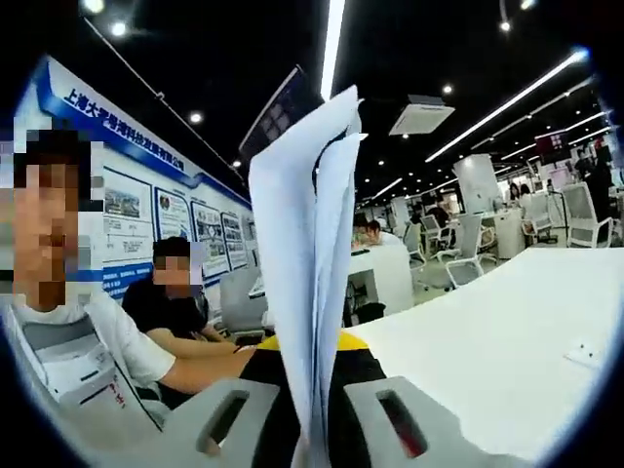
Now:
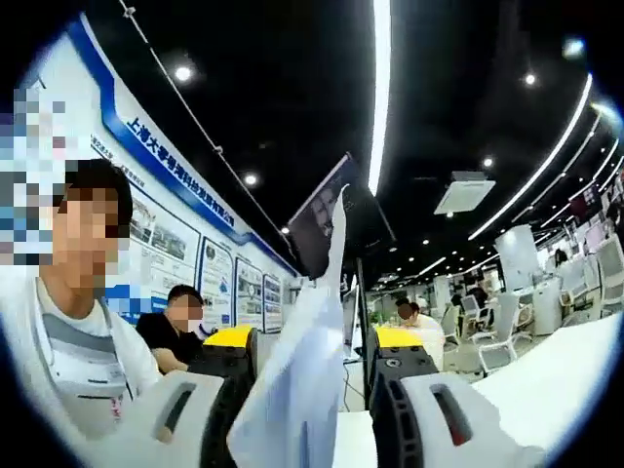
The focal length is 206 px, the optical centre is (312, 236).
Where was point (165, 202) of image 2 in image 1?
[111, 163]
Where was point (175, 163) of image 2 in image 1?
[116, 121]
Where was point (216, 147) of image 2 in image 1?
[158, 94]
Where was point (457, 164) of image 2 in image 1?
[414, 87]
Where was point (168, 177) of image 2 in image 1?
[111, 138]
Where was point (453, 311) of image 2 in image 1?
[415, 229]
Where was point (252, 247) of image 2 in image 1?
[204, 187]
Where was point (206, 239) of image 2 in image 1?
[158, 189]
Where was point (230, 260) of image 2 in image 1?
[185, 206]
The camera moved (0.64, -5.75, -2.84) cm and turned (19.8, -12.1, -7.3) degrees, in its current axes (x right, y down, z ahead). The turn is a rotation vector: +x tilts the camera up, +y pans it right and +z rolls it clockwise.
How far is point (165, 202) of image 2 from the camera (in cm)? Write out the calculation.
Match in image 1: (111, 163)
Lens distortion: too large to triangulate
Estimated depth ≈ 152.4 cm
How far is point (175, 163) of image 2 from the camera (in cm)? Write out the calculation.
Match in image 1: (116, 121)
Lens distortion: too large to triangulate
Estimated depth ≈ 164.2 cm
